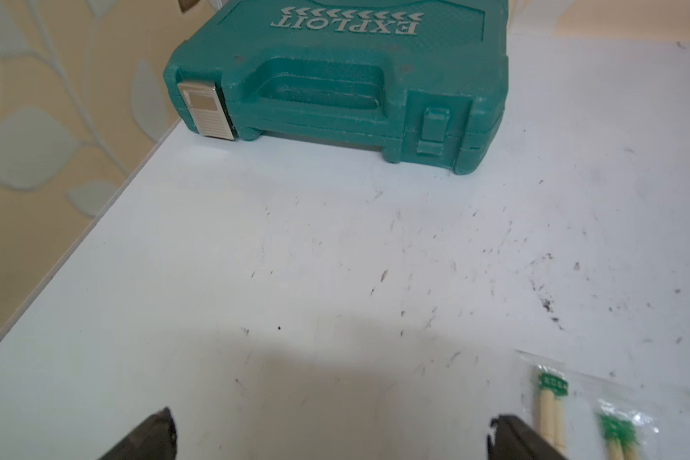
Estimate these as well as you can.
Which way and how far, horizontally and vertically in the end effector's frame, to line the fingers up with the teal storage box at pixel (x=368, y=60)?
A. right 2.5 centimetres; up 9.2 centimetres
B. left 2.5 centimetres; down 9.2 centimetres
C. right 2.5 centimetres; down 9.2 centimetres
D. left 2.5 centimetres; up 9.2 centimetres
A.
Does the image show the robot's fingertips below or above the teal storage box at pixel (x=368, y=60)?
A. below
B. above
A.
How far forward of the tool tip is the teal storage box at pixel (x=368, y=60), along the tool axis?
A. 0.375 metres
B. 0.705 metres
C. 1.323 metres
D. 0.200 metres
D.
